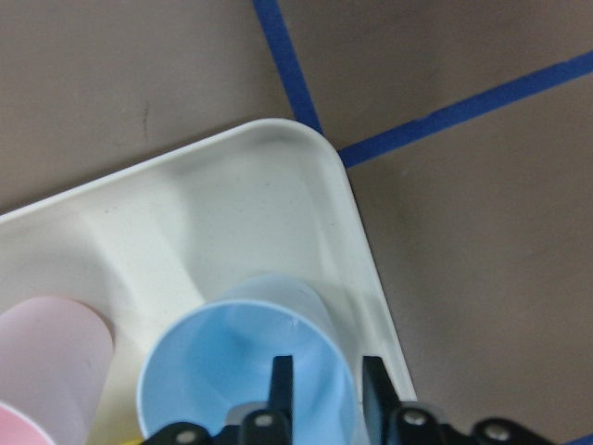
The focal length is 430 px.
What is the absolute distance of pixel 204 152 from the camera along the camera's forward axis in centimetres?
20.0

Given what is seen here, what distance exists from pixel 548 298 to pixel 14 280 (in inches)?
11.42

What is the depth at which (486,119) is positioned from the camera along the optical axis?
8.25 inches

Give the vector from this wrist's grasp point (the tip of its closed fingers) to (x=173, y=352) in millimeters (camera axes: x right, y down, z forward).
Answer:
(-63, -6, 12)

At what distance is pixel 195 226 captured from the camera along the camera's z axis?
0.701 ft

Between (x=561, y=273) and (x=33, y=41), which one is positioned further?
(x=561, y=273)

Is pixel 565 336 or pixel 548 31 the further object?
pixel 565 336

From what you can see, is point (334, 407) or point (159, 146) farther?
point (159, 146)

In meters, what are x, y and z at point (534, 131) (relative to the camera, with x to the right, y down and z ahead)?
(0.117, -0.045, 0.213)

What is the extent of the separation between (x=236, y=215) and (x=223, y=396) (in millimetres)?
84

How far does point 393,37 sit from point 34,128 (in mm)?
169

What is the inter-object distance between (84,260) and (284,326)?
107 millimetres

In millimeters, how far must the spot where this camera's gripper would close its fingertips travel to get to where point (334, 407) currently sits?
25

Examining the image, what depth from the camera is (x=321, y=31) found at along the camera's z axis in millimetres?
192

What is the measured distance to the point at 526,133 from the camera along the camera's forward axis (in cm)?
21.3

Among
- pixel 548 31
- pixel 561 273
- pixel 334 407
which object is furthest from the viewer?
pixel 561 273

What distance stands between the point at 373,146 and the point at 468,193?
0.06 meters

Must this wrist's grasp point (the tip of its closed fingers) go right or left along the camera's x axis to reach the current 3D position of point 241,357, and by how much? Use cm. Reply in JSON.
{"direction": "left", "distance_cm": 4.2}

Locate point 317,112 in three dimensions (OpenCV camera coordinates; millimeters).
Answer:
(8, -52, 203)

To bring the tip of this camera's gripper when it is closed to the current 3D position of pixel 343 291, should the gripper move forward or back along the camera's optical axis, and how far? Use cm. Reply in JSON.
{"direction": "forward", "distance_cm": 7.0}

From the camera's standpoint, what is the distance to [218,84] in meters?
0.20

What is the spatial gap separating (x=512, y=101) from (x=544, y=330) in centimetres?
13.7

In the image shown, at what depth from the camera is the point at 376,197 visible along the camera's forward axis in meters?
0.22

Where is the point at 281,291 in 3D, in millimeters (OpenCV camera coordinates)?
(-9, 32, 196)

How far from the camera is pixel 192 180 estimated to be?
20.6cm

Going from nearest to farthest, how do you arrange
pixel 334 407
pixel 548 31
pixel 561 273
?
pixel 334 407 → pixel 548 31 → pixel 561 273

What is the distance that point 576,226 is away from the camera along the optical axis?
9.15 inches
